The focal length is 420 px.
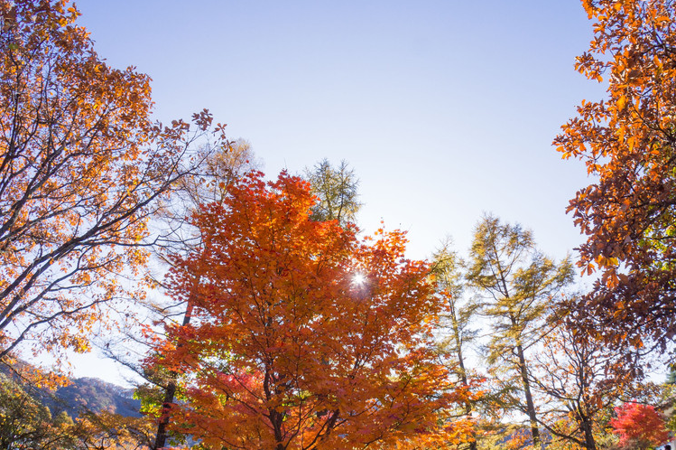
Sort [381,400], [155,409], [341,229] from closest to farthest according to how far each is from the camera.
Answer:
[381,400], [341,229], [155,409]

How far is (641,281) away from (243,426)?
6072 millimetres

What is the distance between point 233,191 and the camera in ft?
24.0

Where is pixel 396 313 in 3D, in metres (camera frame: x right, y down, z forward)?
(0.99, 1.46, 7.05)

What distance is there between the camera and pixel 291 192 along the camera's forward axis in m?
7.62

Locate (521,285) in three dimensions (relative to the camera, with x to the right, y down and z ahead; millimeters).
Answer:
(7454, 2467, 16985)

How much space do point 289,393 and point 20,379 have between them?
27.9 ft

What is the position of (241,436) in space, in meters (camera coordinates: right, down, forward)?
(-1.54, 3.39, 6.92)

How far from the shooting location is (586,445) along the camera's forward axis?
15.9 meters

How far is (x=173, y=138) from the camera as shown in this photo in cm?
1076

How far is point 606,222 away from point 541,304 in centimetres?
1258

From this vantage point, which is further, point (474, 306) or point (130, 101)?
point (474, 306)

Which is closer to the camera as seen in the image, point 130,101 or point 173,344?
point 173,344

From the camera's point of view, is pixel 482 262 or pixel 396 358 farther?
pixel 482 262

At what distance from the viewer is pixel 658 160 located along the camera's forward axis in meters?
4.81

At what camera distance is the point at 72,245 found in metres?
9.91

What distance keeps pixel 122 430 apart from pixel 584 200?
43.8ft

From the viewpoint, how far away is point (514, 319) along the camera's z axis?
16293 millimetres

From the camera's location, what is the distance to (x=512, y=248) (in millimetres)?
17834

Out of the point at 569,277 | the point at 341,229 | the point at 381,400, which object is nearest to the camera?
the point at 381,400

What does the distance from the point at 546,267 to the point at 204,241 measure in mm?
14125

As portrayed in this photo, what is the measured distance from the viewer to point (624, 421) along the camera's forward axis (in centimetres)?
2477

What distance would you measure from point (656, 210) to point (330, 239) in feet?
15.7
